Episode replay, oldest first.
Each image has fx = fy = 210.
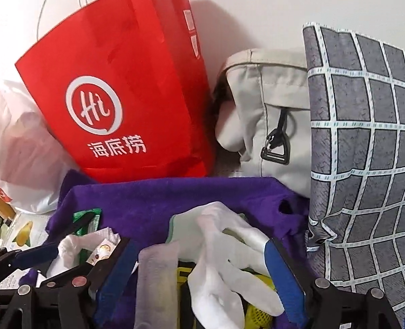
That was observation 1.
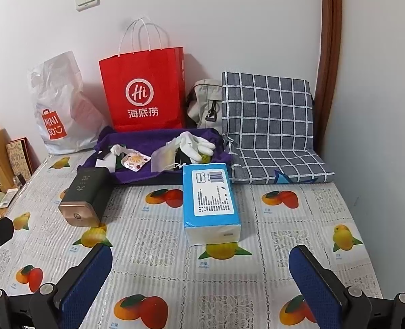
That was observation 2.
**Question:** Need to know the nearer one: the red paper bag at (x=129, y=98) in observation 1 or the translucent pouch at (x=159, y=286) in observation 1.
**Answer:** The translucent pouch.

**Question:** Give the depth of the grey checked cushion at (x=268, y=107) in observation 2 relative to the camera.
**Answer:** 53.2 centimetres.

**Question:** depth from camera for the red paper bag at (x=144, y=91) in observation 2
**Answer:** 55.6 centimetres.

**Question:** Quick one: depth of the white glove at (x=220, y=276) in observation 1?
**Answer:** 14.0 centimetres.

